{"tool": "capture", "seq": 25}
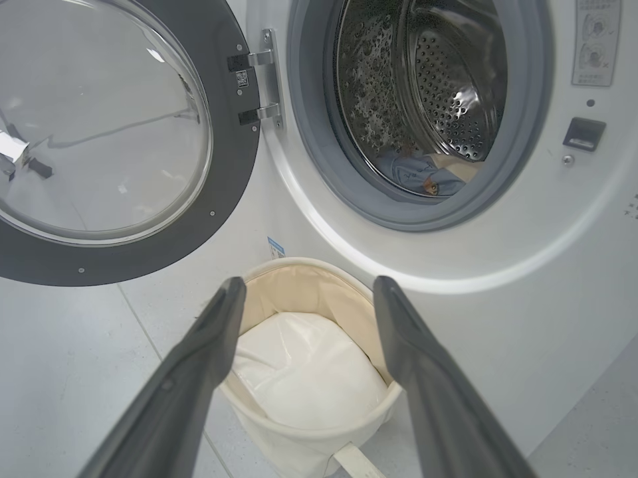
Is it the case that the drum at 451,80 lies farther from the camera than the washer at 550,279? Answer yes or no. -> yes
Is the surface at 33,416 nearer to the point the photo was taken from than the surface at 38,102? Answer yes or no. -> no
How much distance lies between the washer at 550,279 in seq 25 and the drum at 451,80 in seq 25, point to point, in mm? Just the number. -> 477
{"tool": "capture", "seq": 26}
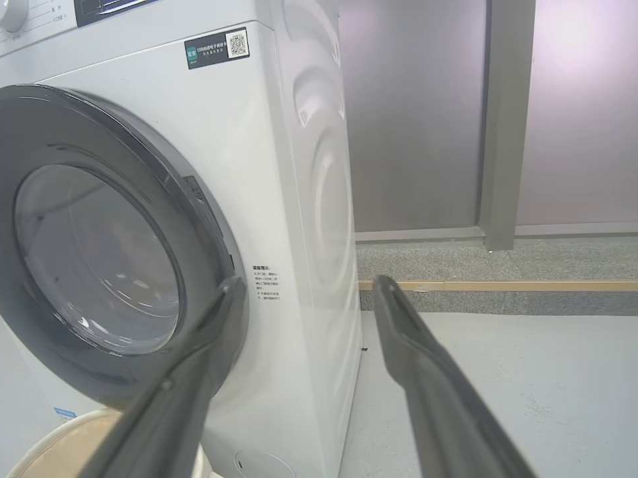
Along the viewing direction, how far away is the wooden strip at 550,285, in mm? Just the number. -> 966
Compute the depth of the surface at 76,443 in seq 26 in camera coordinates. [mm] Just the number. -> 533
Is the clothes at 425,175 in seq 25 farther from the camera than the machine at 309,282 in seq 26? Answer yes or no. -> yes
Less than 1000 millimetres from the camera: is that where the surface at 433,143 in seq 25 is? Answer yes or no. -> yes
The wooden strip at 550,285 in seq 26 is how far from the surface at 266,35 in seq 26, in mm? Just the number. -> 1028
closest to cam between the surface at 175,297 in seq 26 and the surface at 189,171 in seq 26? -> surface at 189,171 in seq 26
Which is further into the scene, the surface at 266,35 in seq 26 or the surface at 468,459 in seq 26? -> surface at 266,35 in seq 26
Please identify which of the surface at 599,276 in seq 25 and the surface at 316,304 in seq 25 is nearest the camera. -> surface at 599,276 in seq 25
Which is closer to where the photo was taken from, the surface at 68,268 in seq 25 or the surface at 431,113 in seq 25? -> surface at 68,268 in seq 25
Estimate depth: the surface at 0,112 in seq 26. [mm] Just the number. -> 375
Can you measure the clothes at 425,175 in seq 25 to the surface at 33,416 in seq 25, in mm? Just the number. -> 799
